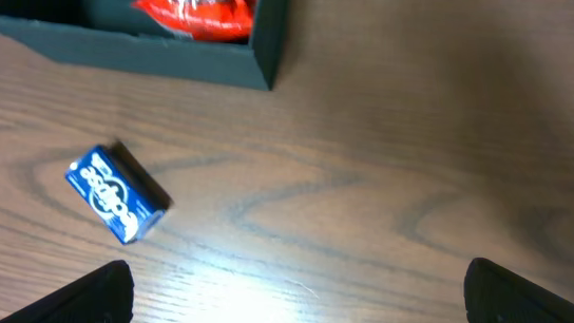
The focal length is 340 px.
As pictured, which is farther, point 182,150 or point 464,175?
point 182,150

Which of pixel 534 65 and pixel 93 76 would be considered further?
pixel 93 76

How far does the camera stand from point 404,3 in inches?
11.58

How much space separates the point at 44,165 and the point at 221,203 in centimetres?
16.3

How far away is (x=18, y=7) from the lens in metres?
0.262

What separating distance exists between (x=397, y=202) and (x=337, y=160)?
0.190 ft

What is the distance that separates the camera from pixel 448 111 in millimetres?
278

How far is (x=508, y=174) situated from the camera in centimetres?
26.7

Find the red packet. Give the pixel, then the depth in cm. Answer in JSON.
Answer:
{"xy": [205, 2], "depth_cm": 24.4}

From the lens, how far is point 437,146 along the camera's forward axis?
27.5cm

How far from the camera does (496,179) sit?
267 millimetres

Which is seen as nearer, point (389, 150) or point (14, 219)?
point (389, 150)

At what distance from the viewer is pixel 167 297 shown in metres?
0.278

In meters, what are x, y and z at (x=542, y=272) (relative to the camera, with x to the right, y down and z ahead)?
(0.195, 0.085, 0.254)

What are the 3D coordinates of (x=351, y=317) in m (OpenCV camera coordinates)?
(0.050, 0.120, 0.263)

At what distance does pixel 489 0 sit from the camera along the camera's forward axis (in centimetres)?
28.7

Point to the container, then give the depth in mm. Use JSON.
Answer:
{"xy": [129, 45], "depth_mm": 242}

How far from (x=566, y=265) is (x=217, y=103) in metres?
0.304

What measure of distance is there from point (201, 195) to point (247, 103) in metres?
0.087
